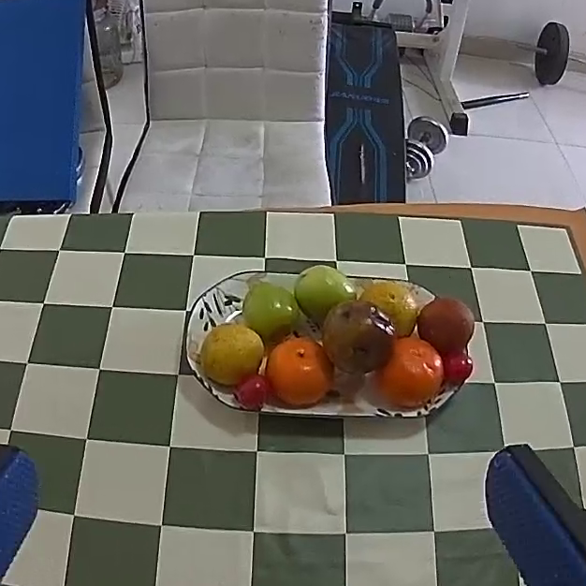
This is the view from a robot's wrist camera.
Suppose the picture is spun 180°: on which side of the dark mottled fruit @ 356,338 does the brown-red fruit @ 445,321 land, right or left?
left
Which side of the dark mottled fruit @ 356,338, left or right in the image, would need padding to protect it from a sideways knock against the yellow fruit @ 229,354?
left
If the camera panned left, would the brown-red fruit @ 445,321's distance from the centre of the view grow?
yes
